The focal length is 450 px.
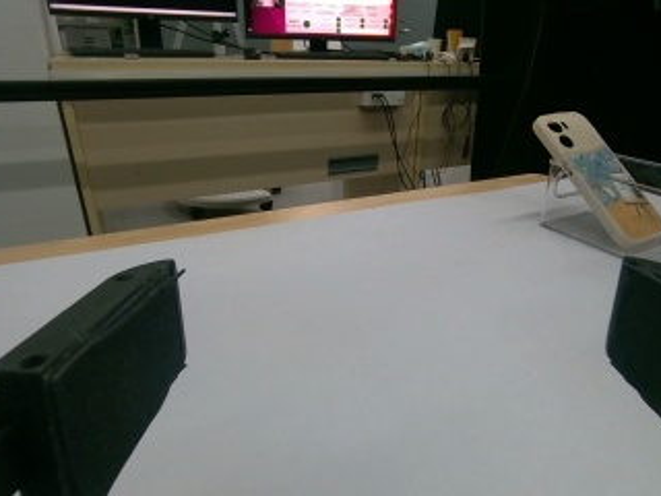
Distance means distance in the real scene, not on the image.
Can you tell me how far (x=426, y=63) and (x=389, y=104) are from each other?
0.19 m

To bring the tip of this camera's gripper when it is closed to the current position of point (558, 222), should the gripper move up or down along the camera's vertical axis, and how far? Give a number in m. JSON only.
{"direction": "up", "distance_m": 0.036}

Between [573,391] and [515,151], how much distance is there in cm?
131.2

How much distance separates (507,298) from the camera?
1.134ft

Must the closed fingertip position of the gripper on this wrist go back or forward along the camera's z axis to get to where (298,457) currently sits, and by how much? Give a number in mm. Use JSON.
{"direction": "forward", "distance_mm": 99}

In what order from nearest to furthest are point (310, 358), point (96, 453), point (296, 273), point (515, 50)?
point (96, 453) → point (310, 358) → point (296, 273) → point (515, 50)

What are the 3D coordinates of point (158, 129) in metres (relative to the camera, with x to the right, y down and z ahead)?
(-0.518, -0.358, 1.369)

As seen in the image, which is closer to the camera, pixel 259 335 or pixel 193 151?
pixel 259 335

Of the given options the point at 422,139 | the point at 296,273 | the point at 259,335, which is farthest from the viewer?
the point at 422,139

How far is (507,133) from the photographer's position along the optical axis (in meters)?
1.43

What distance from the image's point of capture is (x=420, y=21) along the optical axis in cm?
275.8

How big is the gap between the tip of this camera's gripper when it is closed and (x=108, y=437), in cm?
6.8

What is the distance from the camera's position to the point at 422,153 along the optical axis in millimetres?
1800

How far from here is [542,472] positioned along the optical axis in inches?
7.99

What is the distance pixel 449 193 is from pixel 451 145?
52.25 inches

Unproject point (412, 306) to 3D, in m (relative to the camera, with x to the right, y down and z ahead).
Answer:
(0.062, 0.044, 0.335)

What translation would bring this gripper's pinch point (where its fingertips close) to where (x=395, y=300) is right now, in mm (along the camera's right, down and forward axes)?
(36, 33, 230)

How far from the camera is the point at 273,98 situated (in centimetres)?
147.2

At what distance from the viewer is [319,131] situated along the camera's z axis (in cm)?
158.8

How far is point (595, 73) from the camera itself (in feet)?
3.67

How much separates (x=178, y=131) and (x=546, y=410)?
1.37 m

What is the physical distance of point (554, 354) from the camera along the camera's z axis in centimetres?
28.1

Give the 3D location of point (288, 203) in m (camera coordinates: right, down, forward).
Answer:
(-0.223, -0.237, 2.405)

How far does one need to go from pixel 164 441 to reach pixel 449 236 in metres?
0.33

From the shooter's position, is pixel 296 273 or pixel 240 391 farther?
pixel 296 273

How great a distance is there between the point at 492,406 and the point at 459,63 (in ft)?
5.39
